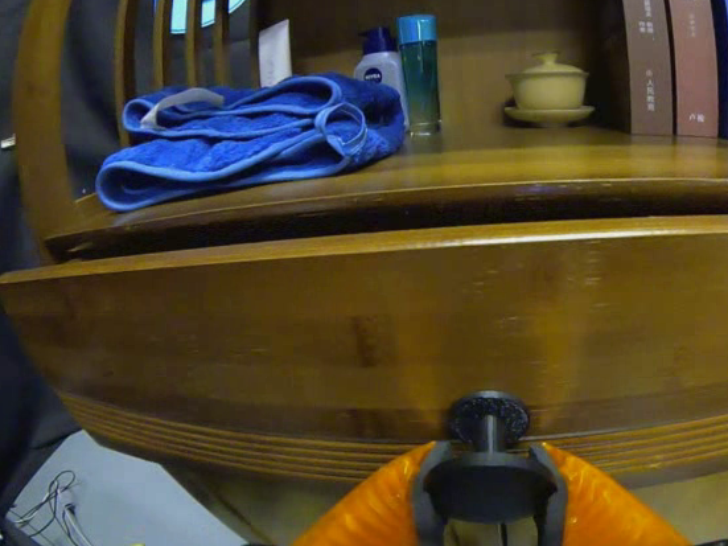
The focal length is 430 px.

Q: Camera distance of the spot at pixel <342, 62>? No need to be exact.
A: around 46 cm
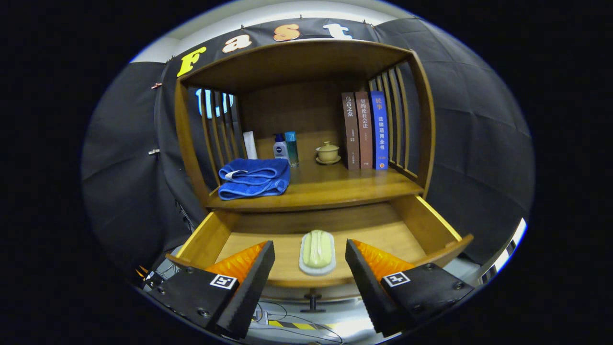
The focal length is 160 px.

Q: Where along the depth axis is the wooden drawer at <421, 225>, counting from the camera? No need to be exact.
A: around 27 cm
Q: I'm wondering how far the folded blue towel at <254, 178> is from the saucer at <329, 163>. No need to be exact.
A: around 27 cm
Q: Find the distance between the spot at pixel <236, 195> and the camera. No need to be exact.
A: around 35 cm
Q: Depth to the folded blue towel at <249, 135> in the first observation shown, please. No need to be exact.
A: around 22 cm
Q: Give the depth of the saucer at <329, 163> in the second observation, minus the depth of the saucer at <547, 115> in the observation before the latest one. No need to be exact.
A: 20 cm
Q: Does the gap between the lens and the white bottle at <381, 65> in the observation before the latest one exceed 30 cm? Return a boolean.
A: true
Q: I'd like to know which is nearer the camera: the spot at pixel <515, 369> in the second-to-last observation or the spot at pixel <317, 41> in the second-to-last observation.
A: the spot at pixel <515, 369> in the second-to-last observation
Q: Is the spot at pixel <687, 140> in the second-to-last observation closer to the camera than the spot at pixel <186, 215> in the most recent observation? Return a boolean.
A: true
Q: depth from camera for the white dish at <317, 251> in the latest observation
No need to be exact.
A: around 28 cm
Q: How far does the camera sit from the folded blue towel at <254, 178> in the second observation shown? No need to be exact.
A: around 37 cm
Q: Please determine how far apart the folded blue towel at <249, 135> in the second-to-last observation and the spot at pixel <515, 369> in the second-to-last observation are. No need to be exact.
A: around 19 cm
